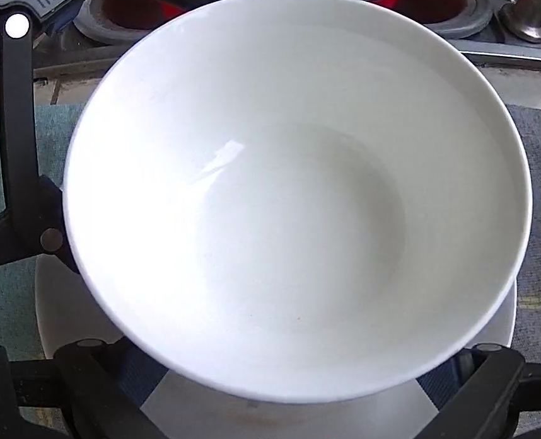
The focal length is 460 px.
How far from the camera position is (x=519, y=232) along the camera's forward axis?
0.303ft

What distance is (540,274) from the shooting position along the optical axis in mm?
206

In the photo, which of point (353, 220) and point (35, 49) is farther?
point (35, 49)

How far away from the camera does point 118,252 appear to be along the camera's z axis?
0.102 m

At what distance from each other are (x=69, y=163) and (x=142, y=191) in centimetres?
2.7

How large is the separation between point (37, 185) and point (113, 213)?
3.5 cm

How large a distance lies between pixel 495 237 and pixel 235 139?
0.255 ft

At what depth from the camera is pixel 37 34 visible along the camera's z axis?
118 mm

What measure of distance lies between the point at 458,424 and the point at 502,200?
58mm

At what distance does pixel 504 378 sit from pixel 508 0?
0.350 m

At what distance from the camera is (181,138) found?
0.127 metres

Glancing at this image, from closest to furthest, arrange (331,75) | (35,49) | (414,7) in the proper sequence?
1. (331,75)
2. (35,49)
3. (414,7)

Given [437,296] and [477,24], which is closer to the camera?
[437,296]

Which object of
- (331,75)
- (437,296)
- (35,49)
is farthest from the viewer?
(35,49)

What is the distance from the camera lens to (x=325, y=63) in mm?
128

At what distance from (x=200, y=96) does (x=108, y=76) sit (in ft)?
0.096

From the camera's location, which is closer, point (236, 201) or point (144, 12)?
point (236, 201)

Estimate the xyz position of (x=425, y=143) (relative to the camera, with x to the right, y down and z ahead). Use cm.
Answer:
(4.3, -2.1, 12.3)

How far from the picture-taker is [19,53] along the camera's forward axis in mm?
112

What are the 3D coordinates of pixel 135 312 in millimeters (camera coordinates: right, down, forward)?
(-27, 19, 90)

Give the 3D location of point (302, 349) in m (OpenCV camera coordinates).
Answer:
(0.007, 0.031, 0.109)

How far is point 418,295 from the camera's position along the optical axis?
0.112 meters

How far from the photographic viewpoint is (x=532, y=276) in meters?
0.206
